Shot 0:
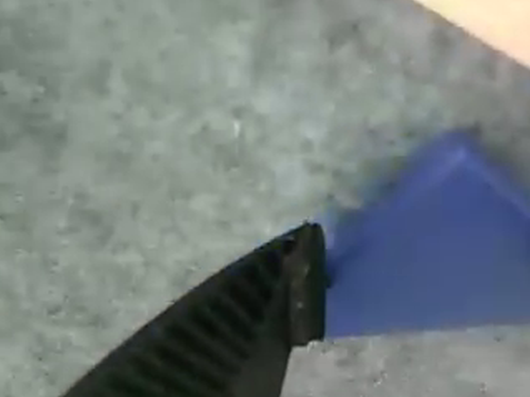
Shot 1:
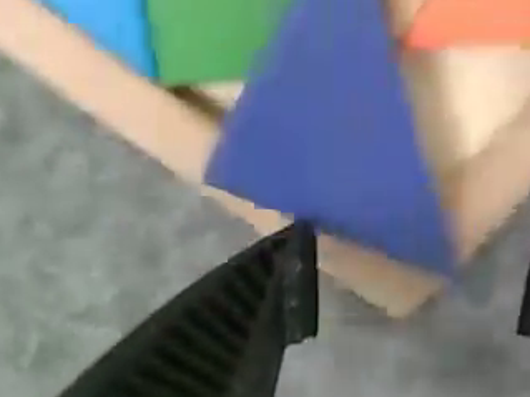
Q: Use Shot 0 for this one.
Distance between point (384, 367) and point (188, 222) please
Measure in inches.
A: 2 inches
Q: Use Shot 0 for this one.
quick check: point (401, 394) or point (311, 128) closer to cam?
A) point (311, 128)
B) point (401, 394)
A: A)
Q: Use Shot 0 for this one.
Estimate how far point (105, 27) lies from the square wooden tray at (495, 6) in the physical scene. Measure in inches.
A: 2 inches
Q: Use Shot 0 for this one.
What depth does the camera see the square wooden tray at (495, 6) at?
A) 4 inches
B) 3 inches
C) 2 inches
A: A)
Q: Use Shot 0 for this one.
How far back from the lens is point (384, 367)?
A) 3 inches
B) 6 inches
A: B)
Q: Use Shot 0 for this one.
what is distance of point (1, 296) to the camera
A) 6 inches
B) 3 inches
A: A)
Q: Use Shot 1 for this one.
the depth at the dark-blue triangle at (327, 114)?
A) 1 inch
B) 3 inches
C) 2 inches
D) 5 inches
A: D)
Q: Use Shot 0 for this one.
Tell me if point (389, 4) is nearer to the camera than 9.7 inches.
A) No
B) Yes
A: B)
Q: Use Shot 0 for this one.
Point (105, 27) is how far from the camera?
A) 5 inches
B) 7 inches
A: A)
